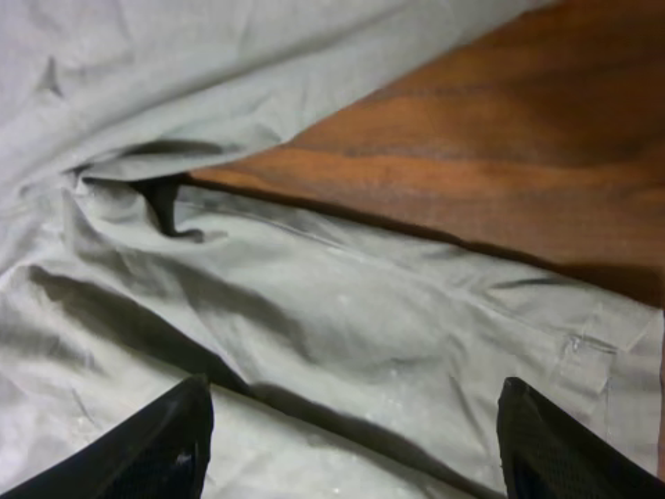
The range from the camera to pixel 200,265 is 25 cm.
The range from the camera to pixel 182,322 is 26 cm.
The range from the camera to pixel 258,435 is 24 cm.
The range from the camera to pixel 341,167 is 22 cm.
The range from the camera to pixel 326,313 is 23 cm.
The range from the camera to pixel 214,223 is 25 cm.
